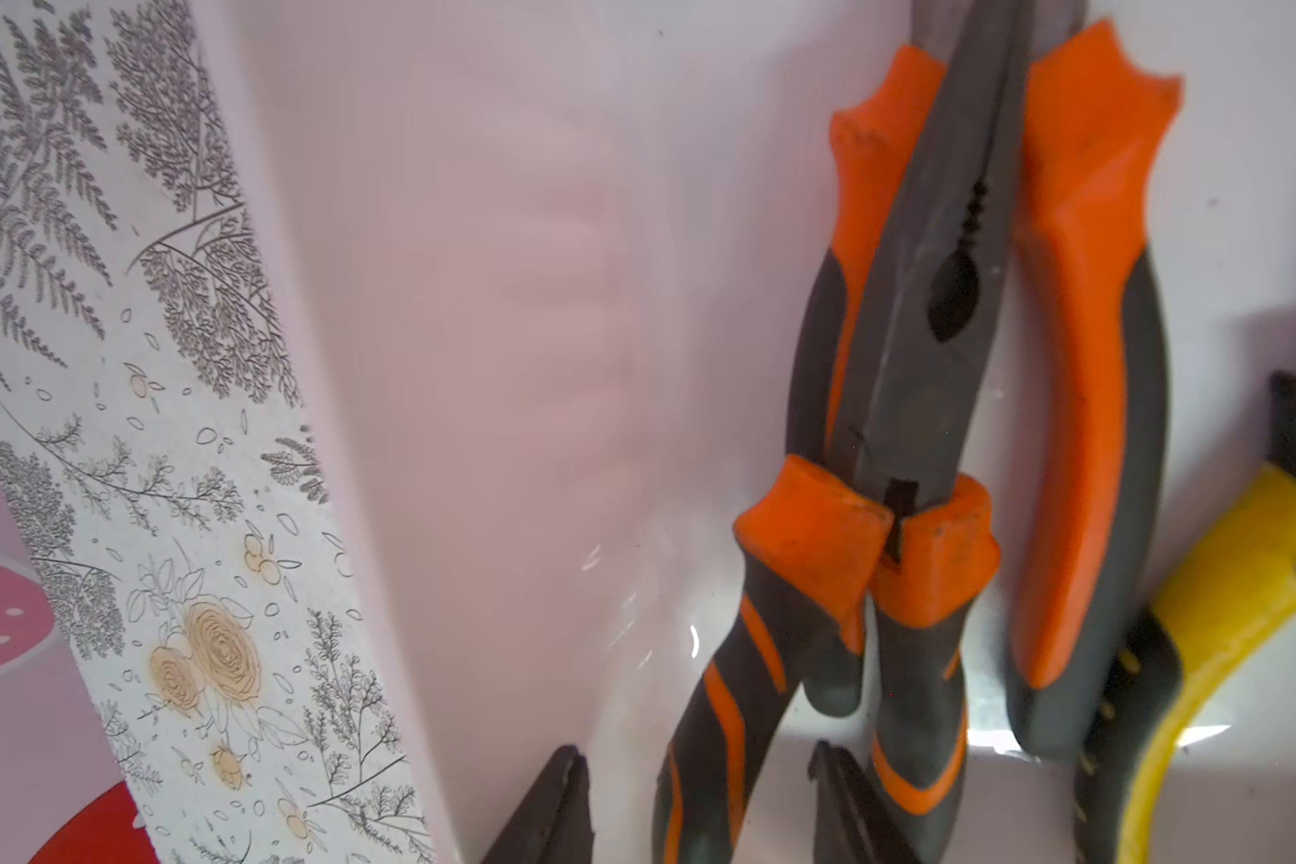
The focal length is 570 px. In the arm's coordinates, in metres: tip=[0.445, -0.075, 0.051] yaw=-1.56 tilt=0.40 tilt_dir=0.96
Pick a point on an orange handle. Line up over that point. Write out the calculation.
Orange handle: at (698, 753)
Where the gripper would land: (718, 767)
Gap right in the image ≈ -0.001 m
Gap up in the image ≈ 0.008 m
Image right, in the arm's axes = (cos(yaw), sin(yaw)) = (cos(-1.56), sin(-1.56)) = (0.011, -1.000)
Image up, in the arm's axes = (-sin(yaw), cos(yaw)) = (1.000, 0.011)
Move = gap right × image right + gap up × image up = -0.001 × (0.011, -1.000) + 0.008 × (1.000, 0.011) = (0.008, 0.001) m
Goal = tip + move = (0.445, -0.075) + (0.008, 0.001) = (0.453, -0.074) m
Length of the move = √(0.008² + 0.001²) = 0.008 m
Lined up before moving (within 0.02 m)? 0.008 < 0.02, so yes
